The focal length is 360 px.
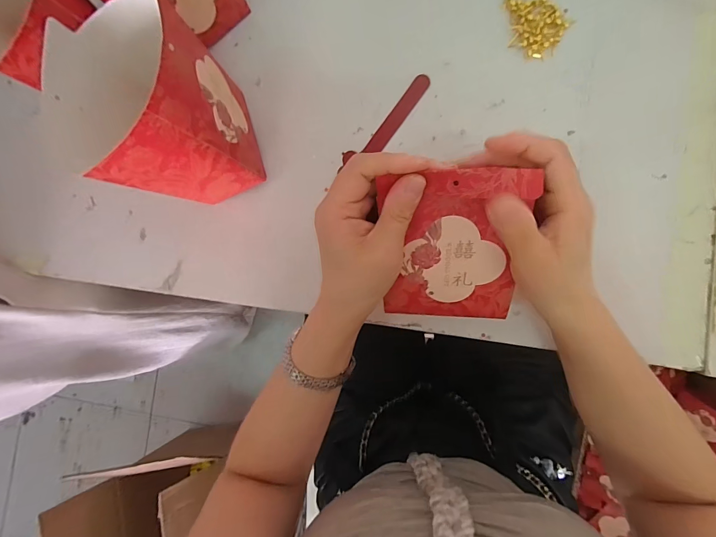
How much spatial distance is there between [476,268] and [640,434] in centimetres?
17.7

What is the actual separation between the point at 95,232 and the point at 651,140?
1.798ft

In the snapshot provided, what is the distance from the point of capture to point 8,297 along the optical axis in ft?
1.237

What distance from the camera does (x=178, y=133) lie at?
26.3 centimetres

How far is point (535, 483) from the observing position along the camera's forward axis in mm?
423

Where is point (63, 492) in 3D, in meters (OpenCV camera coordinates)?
(-0.841, 0.642, 1.104)

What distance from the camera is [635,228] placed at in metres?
0.302

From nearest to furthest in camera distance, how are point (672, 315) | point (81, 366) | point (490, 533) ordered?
point (490, 533)
point (672, 315)
point (81, 366)

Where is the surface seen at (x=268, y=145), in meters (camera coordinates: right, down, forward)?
(-0.089, -0.125, 0.363)

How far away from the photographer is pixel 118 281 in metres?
0.385

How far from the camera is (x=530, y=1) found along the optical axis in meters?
0.318

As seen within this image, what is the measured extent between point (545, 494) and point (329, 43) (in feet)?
1.824

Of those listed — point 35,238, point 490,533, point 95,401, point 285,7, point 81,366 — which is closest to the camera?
point 490,533

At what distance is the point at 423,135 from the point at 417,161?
0.147 m

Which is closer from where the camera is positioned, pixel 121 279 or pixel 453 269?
pixel 453 269

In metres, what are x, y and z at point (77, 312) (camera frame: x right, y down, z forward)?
(-0.328, 0.051, 0.443)

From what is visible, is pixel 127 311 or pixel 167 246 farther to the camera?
pixel 127 311

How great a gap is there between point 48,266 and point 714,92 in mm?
671

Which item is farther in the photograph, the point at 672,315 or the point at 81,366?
the point at 81,366

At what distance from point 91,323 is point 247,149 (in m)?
0.323

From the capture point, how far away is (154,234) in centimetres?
38.8

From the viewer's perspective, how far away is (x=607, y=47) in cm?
30.8

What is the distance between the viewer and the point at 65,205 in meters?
0.402
